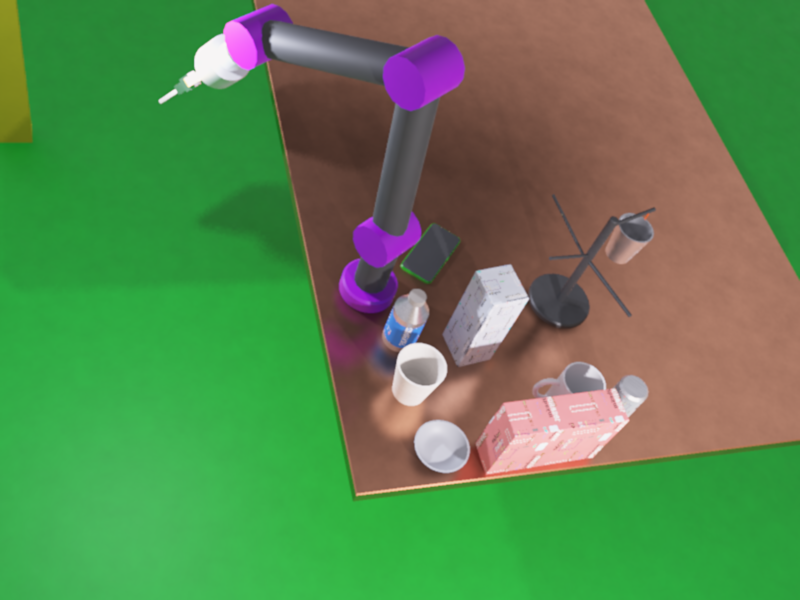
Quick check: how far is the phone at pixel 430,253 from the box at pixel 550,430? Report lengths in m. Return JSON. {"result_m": 0.48}
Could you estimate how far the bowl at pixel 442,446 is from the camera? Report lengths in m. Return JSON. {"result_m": 1.52}
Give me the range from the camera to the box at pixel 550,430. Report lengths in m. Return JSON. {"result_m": 1.42}
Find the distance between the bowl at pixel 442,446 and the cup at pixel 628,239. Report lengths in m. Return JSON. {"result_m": 0.50}
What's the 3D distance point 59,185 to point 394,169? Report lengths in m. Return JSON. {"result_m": 1.66}
